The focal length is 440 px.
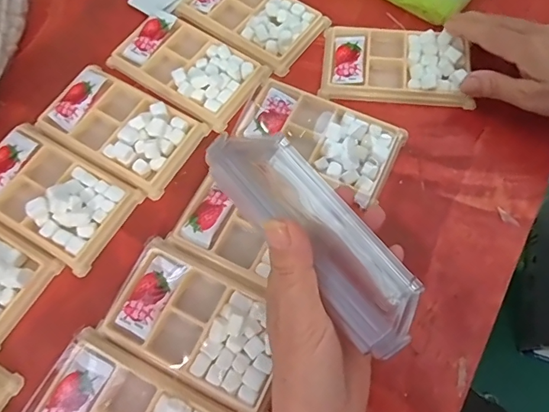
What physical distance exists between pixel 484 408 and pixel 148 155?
36.5cm

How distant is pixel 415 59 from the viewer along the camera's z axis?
0.383 m

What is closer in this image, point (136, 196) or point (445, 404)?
point (445, 404)

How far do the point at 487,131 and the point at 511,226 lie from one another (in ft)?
0.282

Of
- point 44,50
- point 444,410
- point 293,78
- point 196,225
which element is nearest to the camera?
point 444,410

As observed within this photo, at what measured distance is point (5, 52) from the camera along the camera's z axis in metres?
0.411

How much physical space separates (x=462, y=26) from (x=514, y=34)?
1.81 inches

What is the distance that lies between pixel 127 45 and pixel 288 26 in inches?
6.00

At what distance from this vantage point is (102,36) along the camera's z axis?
0.442 m

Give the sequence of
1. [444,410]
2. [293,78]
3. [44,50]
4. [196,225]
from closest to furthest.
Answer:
[444,410] → [196,225] → [293,78] → [44,50]

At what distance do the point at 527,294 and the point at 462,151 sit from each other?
2.300 feet

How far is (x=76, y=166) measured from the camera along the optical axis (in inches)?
14.93

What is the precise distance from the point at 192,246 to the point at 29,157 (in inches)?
6.44

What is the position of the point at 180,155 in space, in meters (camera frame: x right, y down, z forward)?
(-0.080, -0.044, 0.380)

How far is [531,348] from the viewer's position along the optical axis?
83.4 centimetres

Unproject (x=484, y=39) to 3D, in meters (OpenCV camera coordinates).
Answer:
(0.174, -0.139, 0.344)

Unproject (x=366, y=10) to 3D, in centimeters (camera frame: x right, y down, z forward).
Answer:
(9.3, -19.7, 42.5)

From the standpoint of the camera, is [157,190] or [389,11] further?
[389,11]

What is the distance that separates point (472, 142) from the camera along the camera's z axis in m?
0.364

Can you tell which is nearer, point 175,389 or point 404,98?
point 175,389

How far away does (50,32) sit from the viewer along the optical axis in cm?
45.0

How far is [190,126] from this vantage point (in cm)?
38.6

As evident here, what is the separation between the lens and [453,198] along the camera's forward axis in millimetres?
348
